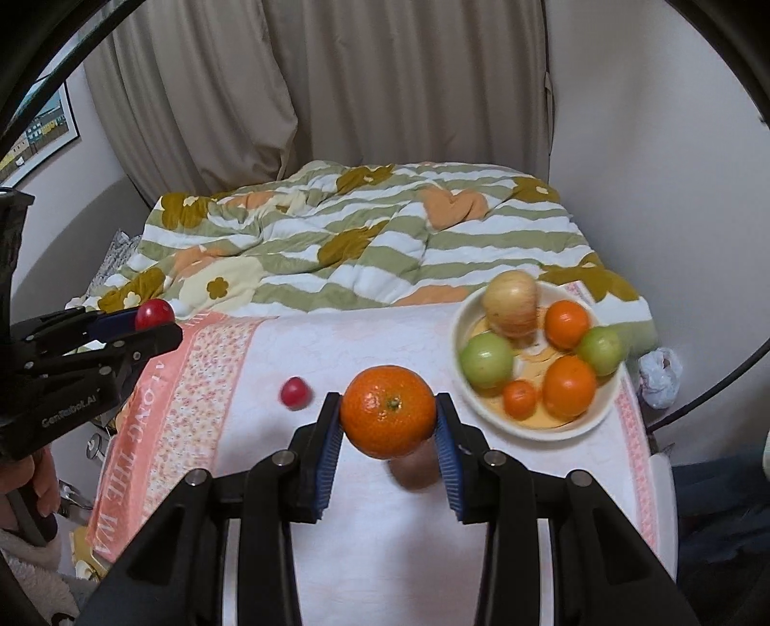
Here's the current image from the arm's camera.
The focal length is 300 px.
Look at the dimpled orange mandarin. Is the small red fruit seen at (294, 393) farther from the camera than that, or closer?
farther
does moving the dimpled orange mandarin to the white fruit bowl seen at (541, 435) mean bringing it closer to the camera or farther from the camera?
farther
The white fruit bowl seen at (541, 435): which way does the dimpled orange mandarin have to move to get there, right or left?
right
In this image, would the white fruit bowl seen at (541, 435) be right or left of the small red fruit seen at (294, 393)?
right
